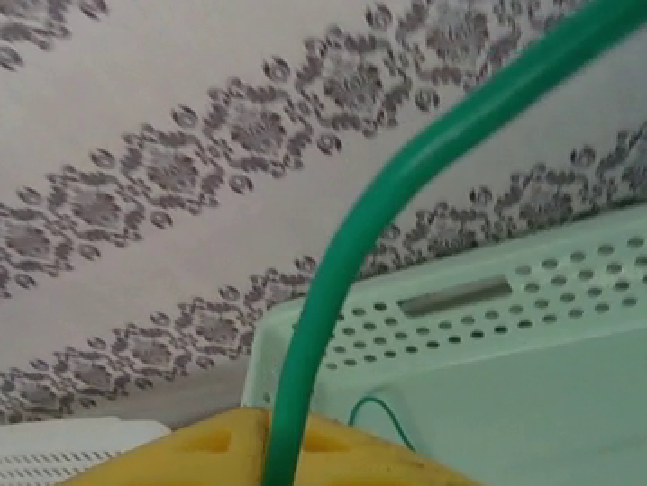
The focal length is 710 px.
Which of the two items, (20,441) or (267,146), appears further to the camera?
(20,441)

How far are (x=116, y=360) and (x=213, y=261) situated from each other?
5.47 inches

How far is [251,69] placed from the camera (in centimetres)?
36.1

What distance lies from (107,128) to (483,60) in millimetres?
206

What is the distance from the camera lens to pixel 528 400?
43.3cm

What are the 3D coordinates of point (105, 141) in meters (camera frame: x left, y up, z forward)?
(0.125, 0.058, 0.393)

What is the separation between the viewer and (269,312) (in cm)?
47.1

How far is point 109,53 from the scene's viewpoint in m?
0.354

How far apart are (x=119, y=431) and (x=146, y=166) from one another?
165 millimetres

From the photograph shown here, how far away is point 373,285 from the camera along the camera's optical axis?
438 millimetres

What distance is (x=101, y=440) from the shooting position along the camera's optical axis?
446 mm

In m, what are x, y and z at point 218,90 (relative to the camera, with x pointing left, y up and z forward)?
(0.056, 0.081, 0.370)

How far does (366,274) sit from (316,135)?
0.373 ft

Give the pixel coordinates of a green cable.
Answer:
(446,143)

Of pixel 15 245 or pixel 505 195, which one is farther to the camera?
pixel 15 245

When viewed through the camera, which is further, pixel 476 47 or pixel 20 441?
pixel 20 441

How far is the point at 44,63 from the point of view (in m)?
0.358

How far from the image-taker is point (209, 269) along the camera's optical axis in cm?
46.7
